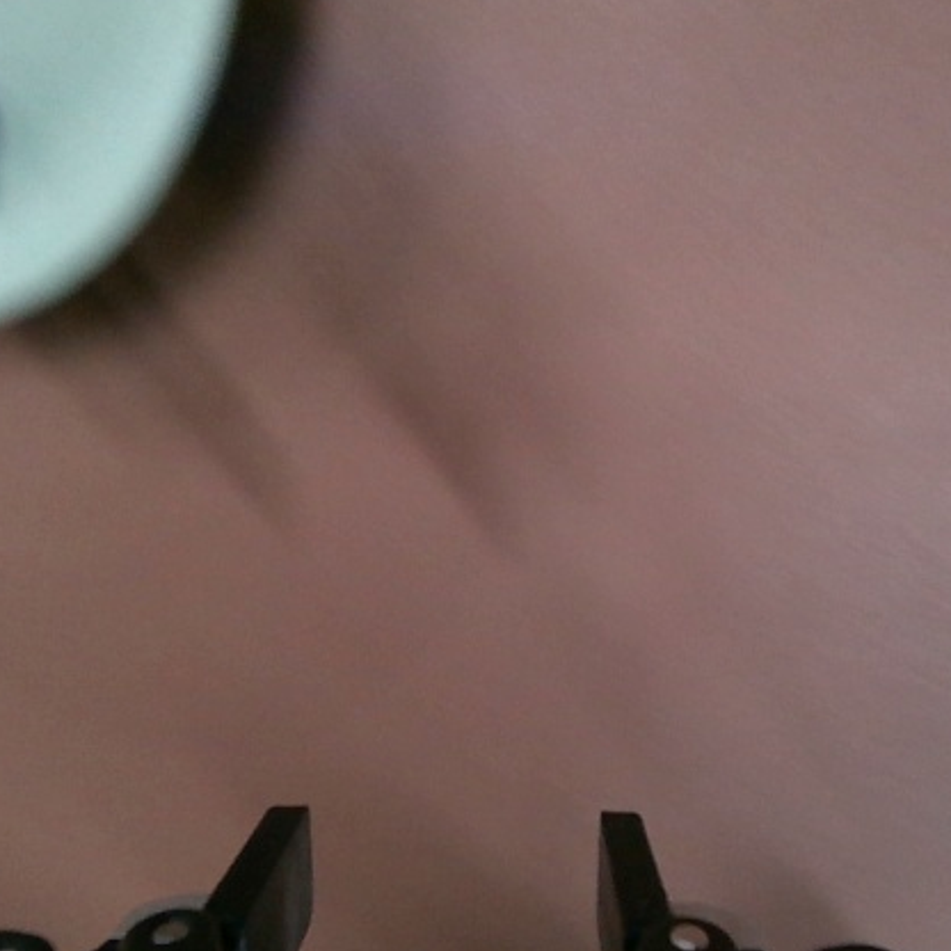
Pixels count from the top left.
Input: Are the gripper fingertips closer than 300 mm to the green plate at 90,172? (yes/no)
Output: yes
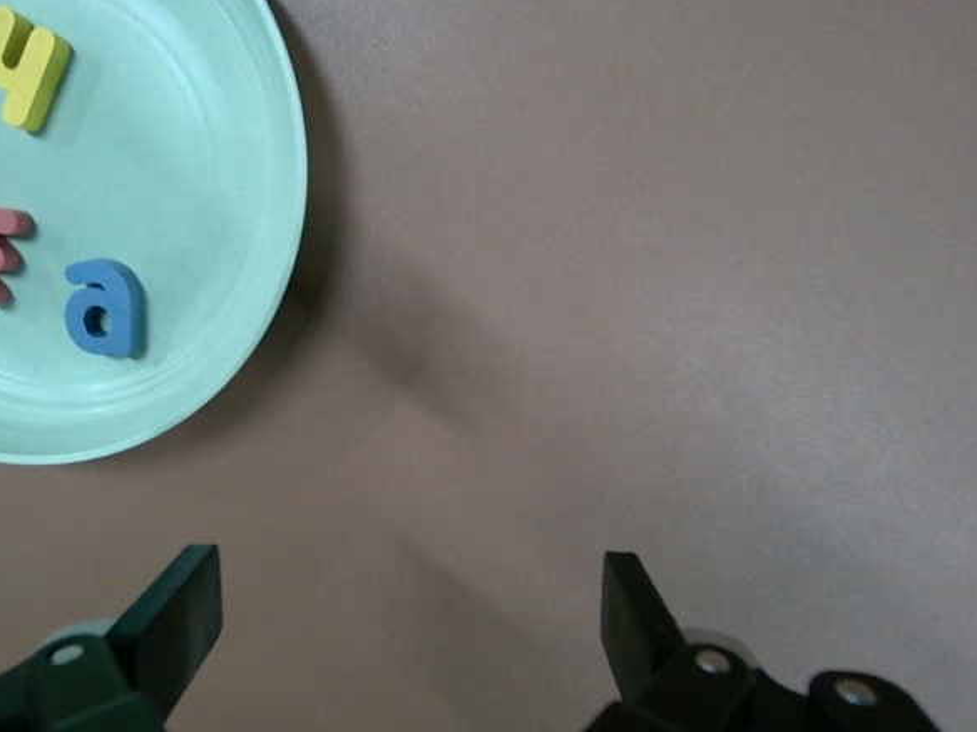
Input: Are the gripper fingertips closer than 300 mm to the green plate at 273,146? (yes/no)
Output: yes
